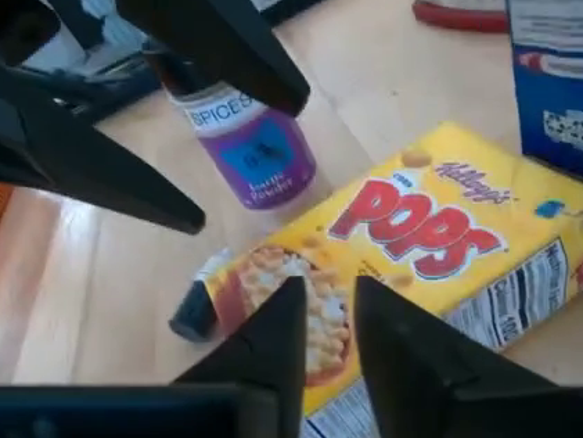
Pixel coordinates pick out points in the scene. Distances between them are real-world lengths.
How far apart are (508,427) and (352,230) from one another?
0.391ft

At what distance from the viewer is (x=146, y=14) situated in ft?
0.42

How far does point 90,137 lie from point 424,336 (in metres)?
0.08

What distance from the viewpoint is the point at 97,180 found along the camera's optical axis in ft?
0.30

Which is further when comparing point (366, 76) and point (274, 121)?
point (366, 76)

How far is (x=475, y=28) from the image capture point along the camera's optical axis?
0.975 feet

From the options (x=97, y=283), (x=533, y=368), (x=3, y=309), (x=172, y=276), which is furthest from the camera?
(x=3, y=309)

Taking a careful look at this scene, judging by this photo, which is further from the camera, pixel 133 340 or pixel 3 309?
pixel 3 309

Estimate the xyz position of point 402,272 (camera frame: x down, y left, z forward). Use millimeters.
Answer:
(17, -35, 143)

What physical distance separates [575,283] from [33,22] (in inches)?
7.43

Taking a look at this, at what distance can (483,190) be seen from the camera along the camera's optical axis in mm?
154

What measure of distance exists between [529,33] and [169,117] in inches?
13.12

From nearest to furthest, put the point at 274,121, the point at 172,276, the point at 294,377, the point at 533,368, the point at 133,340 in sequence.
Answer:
the point at 294,377
the point at 533,368
the point at 274,121
the point at 133,340
the point at 172,276

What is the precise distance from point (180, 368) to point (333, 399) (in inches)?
4.10

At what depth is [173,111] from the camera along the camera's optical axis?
419 millimetres

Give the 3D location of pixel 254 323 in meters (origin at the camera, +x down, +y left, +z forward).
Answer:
(0.018, 0.007, 0.078)

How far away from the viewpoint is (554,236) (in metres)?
0.13

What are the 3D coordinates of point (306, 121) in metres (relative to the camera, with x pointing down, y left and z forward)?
(-0.067, -0.010, 0.309)

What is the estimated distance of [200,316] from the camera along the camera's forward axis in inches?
8.08

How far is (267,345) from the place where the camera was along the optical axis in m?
0.07

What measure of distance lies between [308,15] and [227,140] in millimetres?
301

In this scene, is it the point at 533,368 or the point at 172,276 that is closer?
the point at 533,368

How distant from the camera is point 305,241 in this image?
0.549 feet
